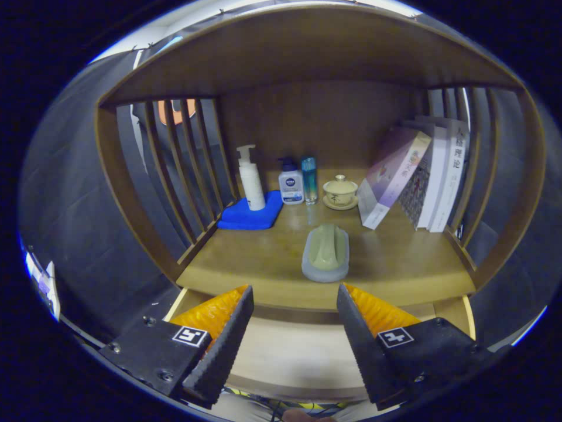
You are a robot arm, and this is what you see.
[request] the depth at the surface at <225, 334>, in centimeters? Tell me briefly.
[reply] From the viewpoint of this photo, the surface at <225, 334> is 7.3 centimeters away.
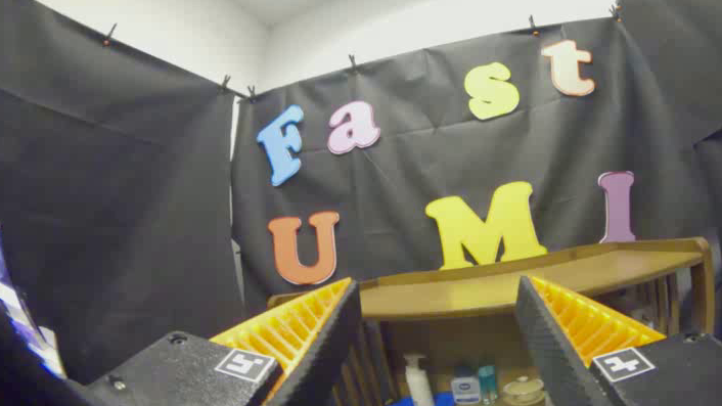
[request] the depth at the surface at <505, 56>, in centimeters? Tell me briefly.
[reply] From the viewpoint of this photo, the surface at <505, 56> is 99.5 centimeters away.
